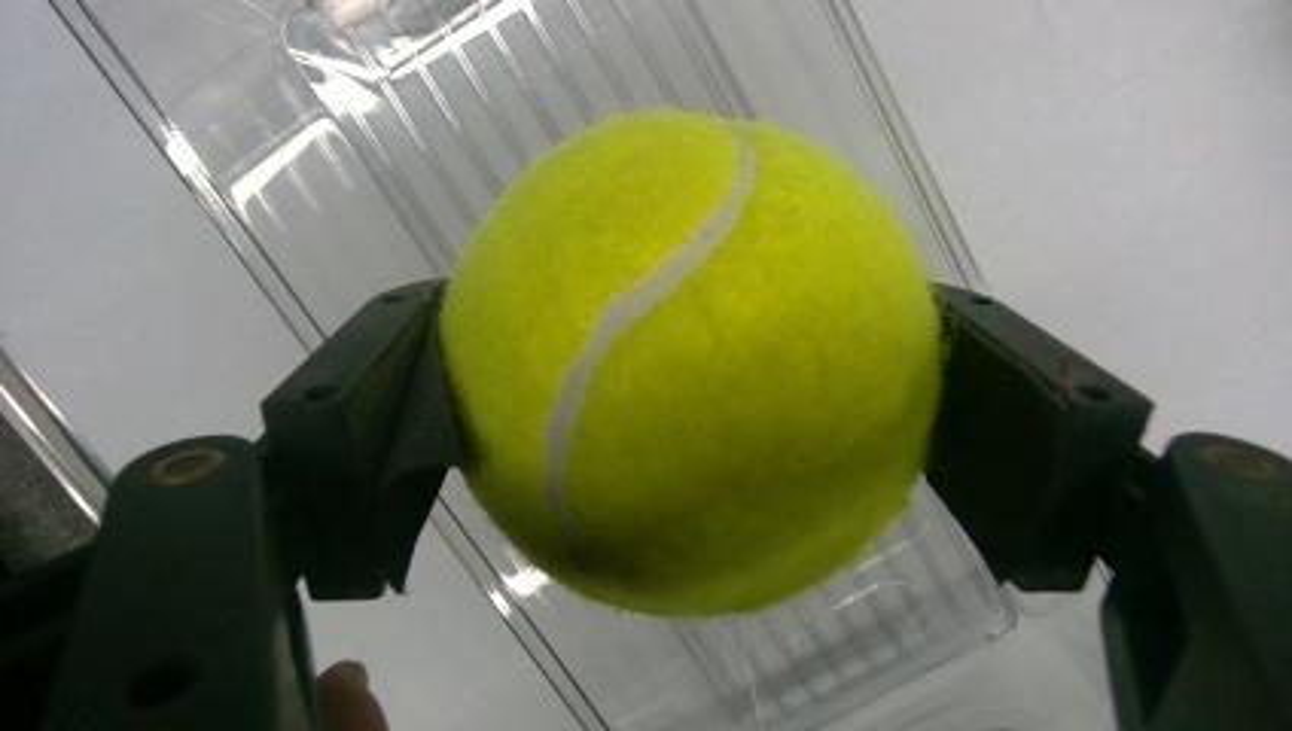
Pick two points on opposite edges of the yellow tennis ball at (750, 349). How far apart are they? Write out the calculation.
Real size ≈ 5.4 cm
Opposite edges: (461, 411), (934, 310)
Size in pixels = √((934 - 461)² + (411 - 310)²) = 484 px
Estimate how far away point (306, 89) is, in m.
0.166
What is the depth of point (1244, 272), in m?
0.180
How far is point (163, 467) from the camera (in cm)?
6.6
